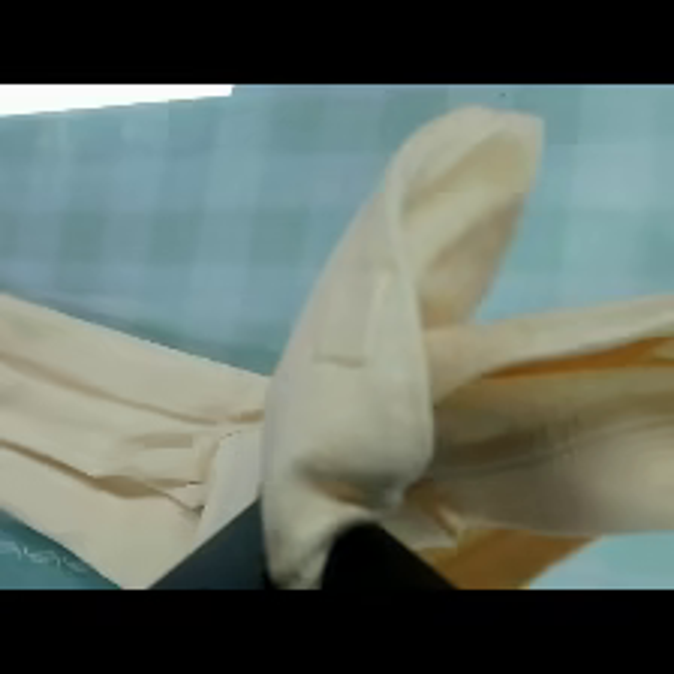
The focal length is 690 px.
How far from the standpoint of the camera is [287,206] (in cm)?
44.8

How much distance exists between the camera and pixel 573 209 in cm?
38.3

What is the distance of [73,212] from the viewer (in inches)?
20.12

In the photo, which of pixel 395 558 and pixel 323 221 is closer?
pixel 395 558

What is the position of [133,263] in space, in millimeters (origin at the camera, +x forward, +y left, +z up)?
(485, 112, 78)

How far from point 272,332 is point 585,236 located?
190 mm

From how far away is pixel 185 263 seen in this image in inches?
18.49

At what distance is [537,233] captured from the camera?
1.277 ft

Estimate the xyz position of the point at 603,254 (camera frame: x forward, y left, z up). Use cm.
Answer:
(37.5, -16.8, 6.5)

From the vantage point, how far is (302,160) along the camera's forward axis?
0.449 metres

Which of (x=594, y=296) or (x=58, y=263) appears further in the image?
(x=58, y=263)

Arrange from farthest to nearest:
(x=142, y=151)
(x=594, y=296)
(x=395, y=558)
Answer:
(x=142, y=151), (x=594, y=296), (x=395, y=558)

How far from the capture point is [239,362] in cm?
44.3

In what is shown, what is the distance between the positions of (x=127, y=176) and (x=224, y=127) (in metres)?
0.080

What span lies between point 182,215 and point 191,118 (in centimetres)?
7.1

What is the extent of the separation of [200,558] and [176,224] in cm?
36.6

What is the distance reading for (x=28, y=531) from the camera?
1.573 feet

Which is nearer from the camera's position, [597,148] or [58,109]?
[597,148]

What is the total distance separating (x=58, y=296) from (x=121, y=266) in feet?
0.185

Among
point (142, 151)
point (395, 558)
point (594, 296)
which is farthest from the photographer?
point (142, 151)

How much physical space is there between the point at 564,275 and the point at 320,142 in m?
0.175

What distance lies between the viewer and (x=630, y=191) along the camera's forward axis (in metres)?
0.374

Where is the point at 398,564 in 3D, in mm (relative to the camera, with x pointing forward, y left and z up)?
(142, -22, -39)
